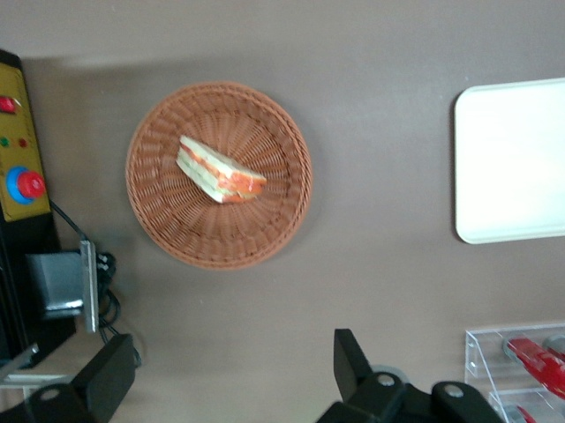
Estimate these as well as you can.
Estimate the distance from the camera to the spot at x=547, y=313. I need it in m.
Answer: 0.634
Does the camera see the spot at x=207, y=180 from a shorter distance than the spot at x=262, y=385?
Answer: yes
Camera-to-spot at x=493, y=346 range? I need it in m.
Answer: 0.646
So how far away from us is the spot at x=251, y=69 in this picture? I need it in m.
Answer: 0.556
What distance separates the spot at x=436, y=153 from the camera? I need it in m.
Answer: 0.582
What is the distance between the camera and the spot at x=354, y=307? I need it in m.
Answer: 0.631
